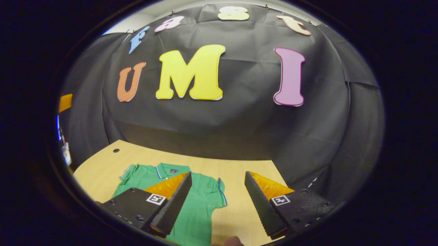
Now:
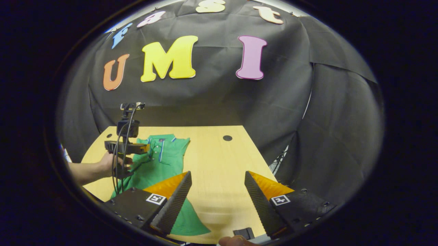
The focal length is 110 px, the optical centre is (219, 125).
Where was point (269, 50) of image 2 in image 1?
[307, 68]
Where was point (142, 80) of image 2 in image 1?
[157, 96]
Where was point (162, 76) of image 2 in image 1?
[181, 95]
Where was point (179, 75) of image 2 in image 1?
[202, 96]
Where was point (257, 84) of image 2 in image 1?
[294, 111]
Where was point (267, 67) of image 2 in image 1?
[306, 90]
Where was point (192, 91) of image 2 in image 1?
[218, 117]
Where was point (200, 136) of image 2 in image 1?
[221, 172]
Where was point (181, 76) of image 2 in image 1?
[205, 97]
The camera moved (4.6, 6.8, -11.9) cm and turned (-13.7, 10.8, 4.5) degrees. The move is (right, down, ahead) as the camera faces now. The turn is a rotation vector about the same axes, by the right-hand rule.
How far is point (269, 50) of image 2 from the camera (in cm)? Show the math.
Same point in image 1: (307, 68)
Lens distortion: too large to triangulate
Depth by eye ≈ 41.7 cm
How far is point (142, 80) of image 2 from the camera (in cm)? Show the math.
Same point in image 1: (157, 96)
Lens distortion: too large to triangulate
Depth by eye ≈ 48.2 cm
